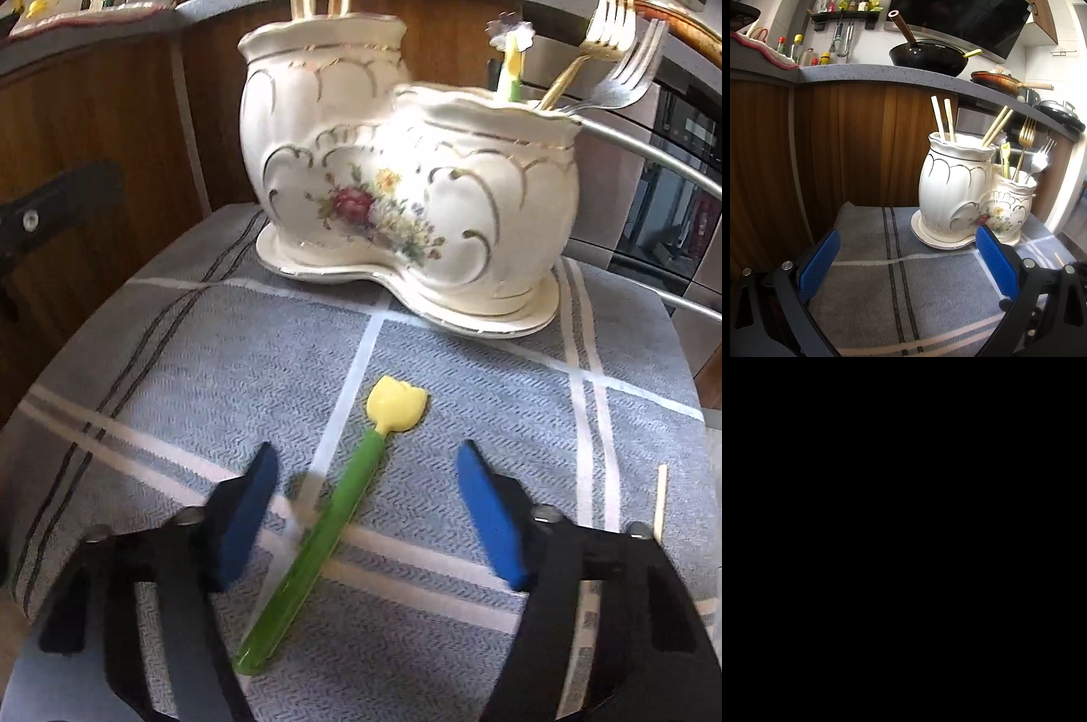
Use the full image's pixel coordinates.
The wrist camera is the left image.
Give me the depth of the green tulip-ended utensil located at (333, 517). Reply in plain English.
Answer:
Roughly 11.3 cm.
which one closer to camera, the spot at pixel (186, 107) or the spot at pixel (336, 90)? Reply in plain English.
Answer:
It looks like the spot at pixel (336, 90) is nearer.
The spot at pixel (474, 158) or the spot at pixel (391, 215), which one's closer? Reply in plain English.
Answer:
That's the spot at pixel (474, 158).
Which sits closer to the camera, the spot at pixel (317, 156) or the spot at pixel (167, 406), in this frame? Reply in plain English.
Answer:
The spot at pixel (317, 156) is in front.
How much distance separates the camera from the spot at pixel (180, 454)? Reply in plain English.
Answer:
It's roughly 13.2 cm from the lens.
